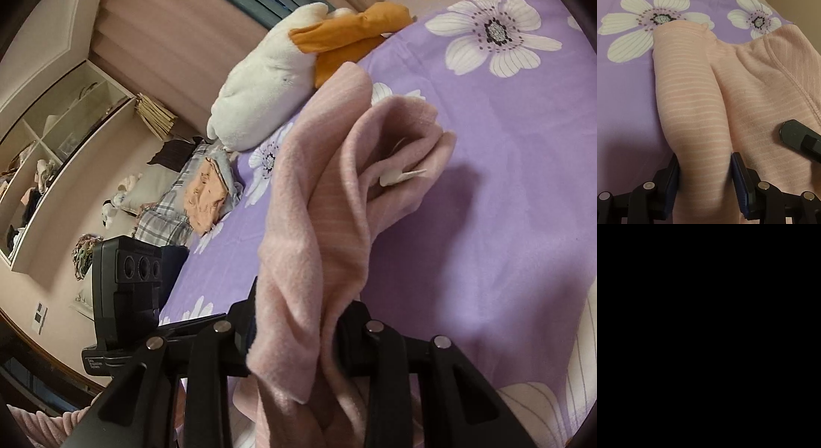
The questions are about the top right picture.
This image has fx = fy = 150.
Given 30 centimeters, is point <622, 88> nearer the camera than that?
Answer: Yes.
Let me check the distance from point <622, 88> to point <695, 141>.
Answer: 113 millimeters.
